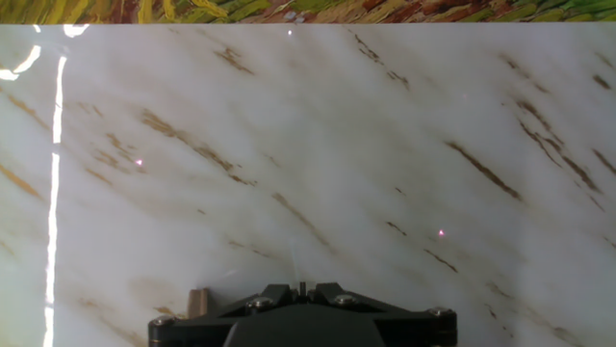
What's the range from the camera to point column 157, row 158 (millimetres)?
Somewhere near 425 mm.
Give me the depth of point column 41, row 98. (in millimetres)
It's 426 mm away.
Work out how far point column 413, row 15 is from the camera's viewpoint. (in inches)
The depth is 16.8 in.
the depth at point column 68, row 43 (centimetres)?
About 42.7 cm from the camera.
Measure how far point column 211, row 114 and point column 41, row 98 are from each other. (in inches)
Just about 6.5 in.
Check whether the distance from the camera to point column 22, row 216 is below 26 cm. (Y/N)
N
